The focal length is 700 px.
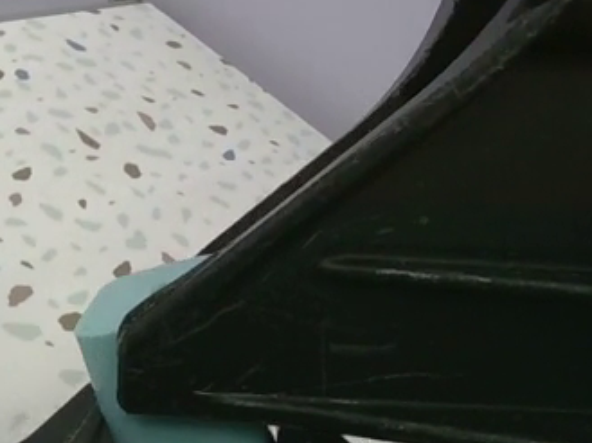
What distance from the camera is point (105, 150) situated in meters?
0.563

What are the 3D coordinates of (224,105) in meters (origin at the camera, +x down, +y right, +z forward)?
(-0.115, -0.073, 0.709)

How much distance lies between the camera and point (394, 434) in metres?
0.103

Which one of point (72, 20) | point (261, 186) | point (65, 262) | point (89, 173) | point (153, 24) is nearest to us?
point (65, 262)

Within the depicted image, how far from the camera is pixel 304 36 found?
30.60 inches

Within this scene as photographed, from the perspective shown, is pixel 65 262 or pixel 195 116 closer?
pixel 65 262

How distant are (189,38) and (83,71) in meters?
0.181

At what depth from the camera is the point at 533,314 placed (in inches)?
3.97

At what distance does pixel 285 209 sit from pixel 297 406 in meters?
0.029

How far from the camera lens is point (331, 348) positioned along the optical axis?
0.339 feet

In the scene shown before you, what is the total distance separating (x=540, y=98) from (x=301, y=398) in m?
0.054

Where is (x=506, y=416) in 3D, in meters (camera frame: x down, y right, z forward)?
(0.029, 0.031, 0.103)

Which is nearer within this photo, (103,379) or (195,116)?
(103,379)

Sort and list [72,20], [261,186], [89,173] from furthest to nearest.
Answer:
1. [72,20]
2. [261,186]
3. [89,173]

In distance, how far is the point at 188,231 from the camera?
1.754 ft

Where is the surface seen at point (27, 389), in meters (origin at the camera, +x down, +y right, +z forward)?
(0.092, -0.147, 0.367)

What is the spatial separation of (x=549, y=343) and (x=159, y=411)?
0.058 meters

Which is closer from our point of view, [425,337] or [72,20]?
[425,337]

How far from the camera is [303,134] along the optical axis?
741mm

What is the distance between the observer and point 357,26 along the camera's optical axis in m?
0.746

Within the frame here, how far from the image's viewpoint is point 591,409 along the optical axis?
10.2 cm

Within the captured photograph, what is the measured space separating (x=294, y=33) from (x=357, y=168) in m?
0.710
